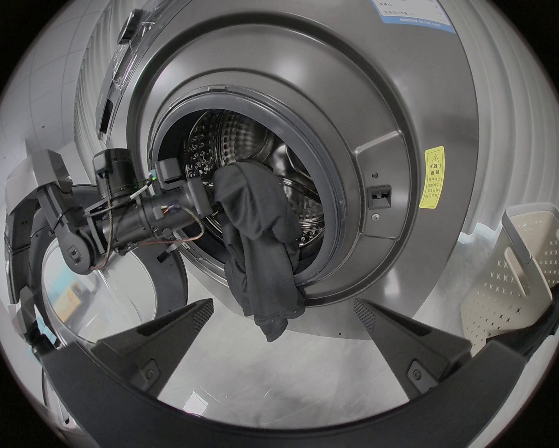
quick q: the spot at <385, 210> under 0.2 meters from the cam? yes
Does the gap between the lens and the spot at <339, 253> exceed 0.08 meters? yes
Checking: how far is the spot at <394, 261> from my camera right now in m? approximately 0.150 meters
